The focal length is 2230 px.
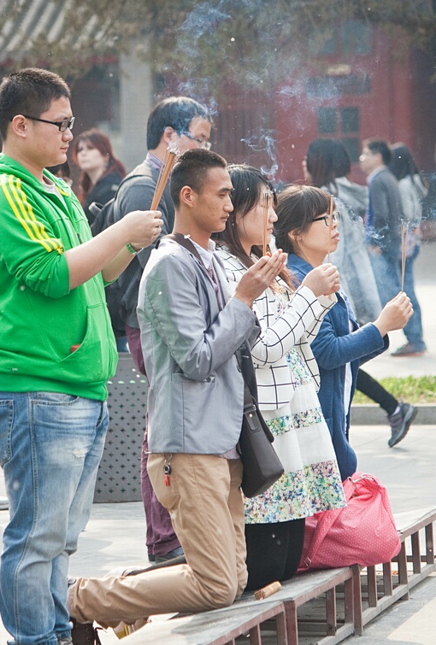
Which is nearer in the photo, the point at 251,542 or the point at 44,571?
the point at 44,571

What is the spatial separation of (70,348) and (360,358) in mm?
2364

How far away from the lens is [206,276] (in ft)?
21.4

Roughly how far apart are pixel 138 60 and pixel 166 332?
27557 mm

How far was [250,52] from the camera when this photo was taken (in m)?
20.5

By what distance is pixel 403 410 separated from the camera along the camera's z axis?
14.0 meters

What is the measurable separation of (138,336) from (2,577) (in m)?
3.42

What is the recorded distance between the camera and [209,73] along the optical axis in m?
19.1

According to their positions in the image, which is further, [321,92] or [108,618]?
[321,92]

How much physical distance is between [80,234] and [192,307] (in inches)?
16.5

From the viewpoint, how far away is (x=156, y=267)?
6.33 metres

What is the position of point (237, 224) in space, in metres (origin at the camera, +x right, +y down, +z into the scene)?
(0.06, -0.32, 7.39)

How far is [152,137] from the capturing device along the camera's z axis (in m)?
9.46

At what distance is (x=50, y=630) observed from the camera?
5.99 m

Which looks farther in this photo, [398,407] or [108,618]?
[398,407]

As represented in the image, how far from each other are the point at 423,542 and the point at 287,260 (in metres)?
1.97

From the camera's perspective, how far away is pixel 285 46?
22.0m

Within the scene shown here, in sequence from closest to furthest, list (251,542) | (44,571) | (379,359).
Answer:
(44,571) < (251,542) < (379,359)

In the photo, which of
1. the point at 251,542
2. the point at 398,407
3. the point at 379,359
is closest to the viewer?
the point at 251,542

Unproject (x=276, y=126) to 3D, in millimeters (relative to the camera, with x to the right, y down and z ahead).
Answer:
(484, -1626, 18479)

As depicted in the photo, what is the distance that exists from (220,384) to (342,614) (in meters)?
1.45

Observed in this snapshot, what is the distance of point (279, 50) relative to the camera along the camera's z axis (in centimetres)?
2133

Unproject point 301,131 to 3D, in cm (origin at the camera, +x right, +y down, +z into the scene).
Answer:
(87, -198, 2321)
